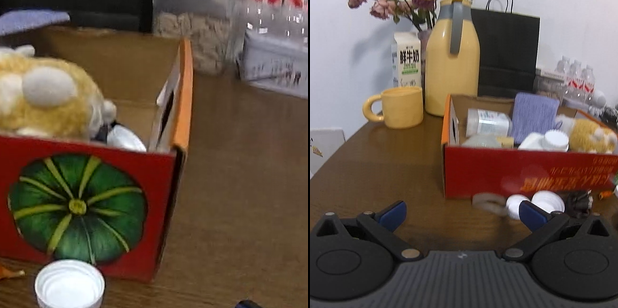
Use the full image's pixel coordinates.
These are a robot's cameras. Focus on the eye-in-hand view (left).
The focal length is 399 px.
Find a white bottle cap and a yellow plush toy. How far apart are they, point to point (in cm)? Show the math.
White bottle cap: at (70, 290), depth ≈ 16.8 cm
Yellow plush toy: at (8, 96), depth ≈ 17.9 cm
Difference in the image plane ≈ 9.3 cm
Depth difference = 17.9 - 16.8 = 1.1 cm
Distance = √(difference in the image plane² + depth difference²) = √(9.3² + 1.1²) = 9.4 cm
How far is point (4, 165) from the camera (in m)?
0.157
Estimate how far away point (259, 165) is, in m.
0.291
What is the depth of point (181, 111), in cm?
17.3
